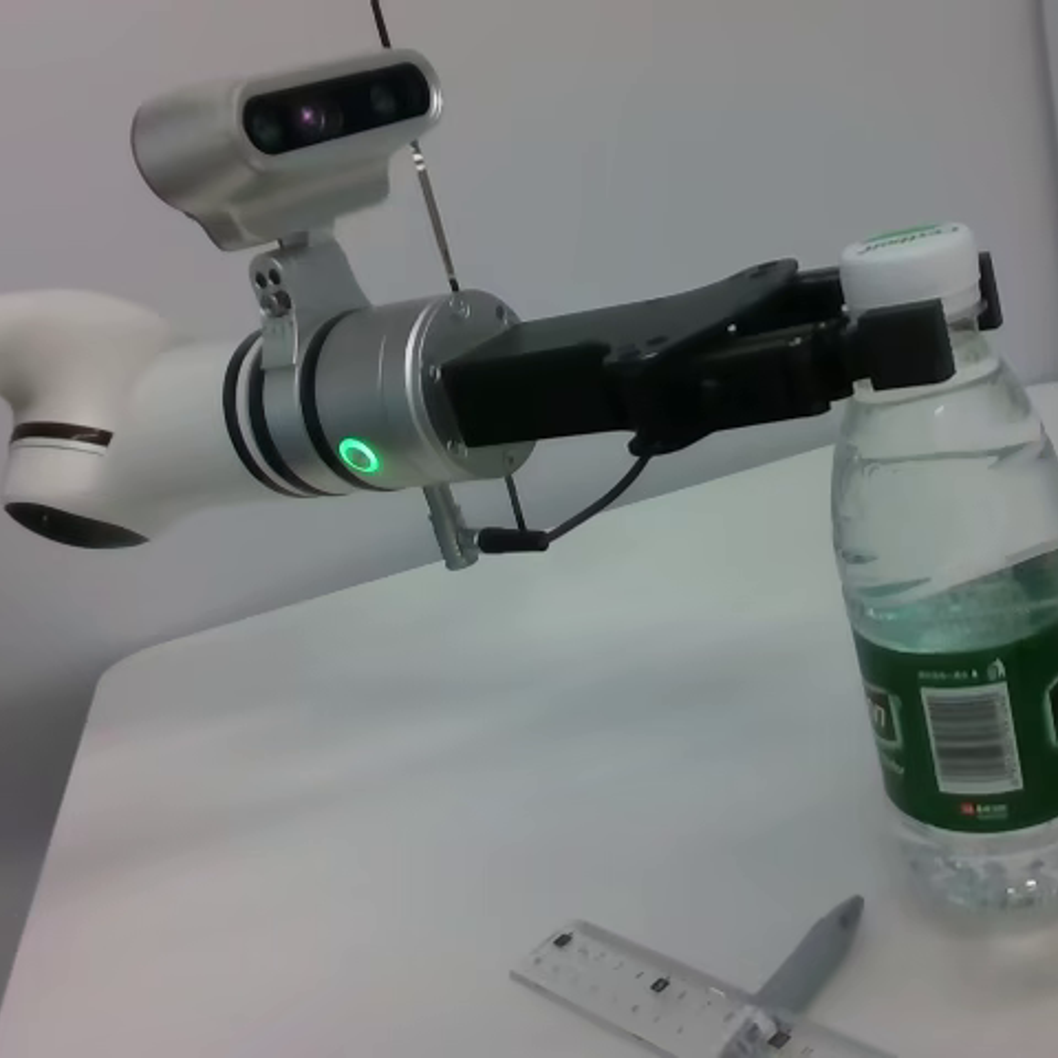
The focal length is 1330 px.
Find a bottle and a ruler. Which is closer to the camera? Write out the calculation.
Bottle: pixel (953, 516), depth ≈ 34.0 cm
Ruler: pixel (640, 992), depth ≈ 40.0 cm
Compare the depths: 34.0 < 40.0
Closer to the camera: bottle
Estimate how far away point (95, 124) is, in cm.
67.2
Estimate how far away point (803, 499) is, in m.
0.74
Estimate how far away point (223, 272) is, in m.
0.71
